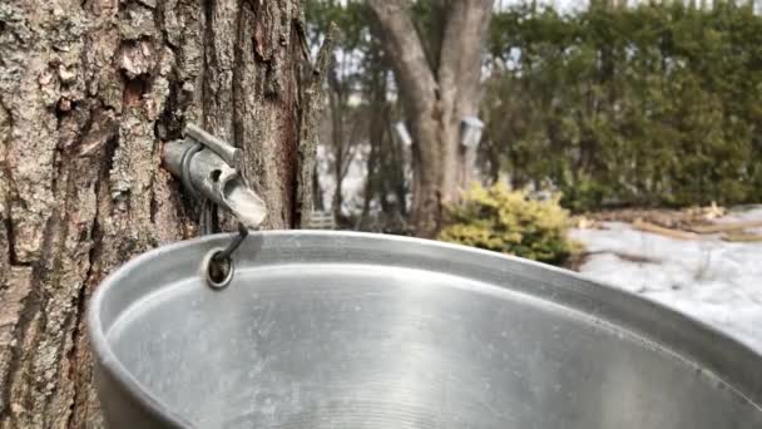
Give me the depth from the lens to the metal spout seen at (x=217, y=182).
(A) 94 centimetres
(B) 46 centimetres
(B)
